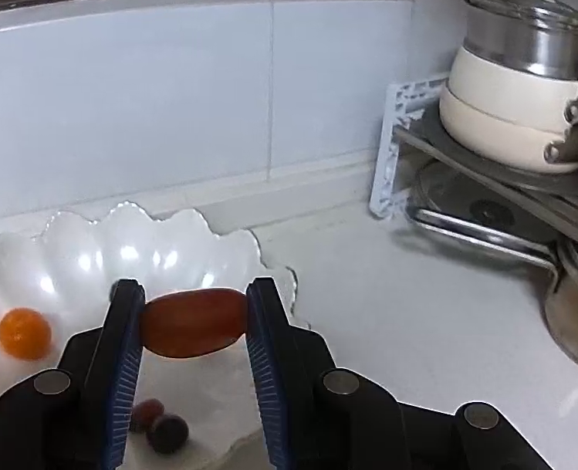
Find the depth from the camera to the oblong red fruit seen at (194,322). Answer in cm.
11.5 centimeters
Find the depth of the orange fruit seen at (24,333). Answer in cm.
32.8 centimeters
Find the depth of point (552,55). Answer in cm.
35.1 centimeters
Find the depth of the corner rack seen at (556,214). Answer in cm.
35.6 centimeters
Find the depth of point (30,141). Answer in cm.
38.4 centimeters
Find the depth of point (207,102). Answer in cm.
44.8 centimeters
